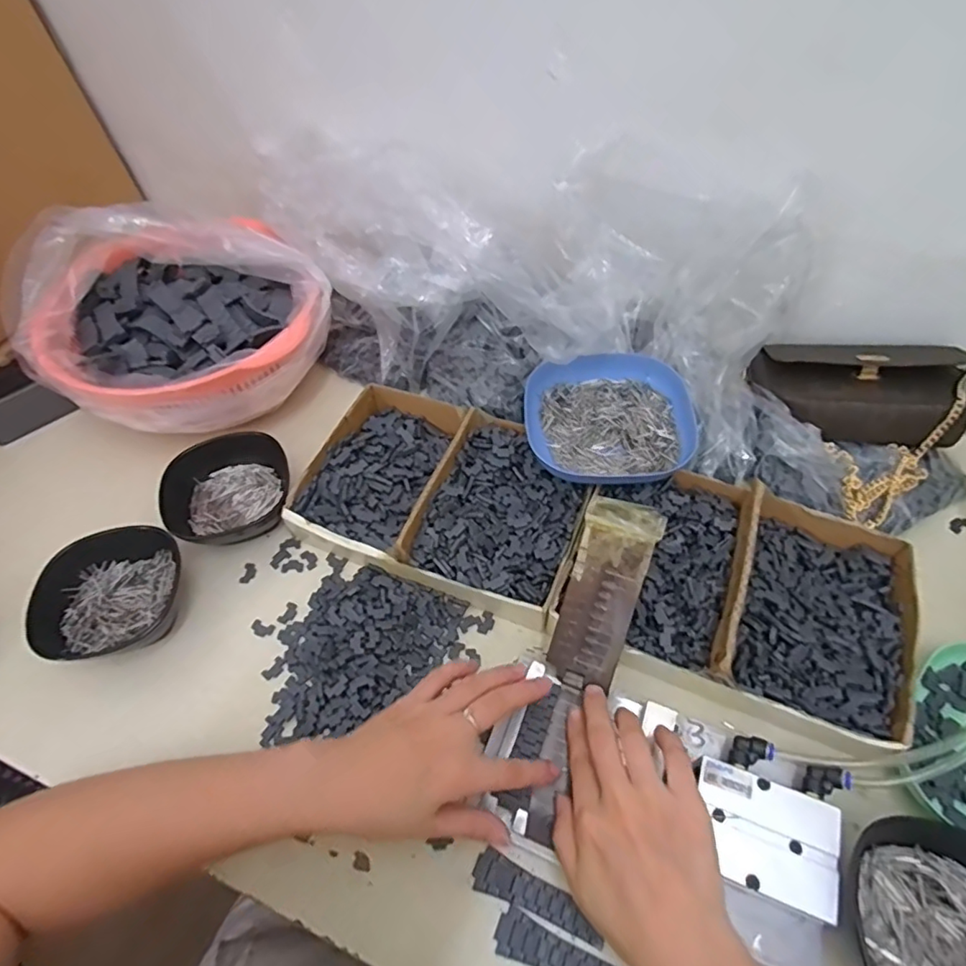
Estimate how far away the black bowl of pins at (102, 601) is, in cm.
46.0
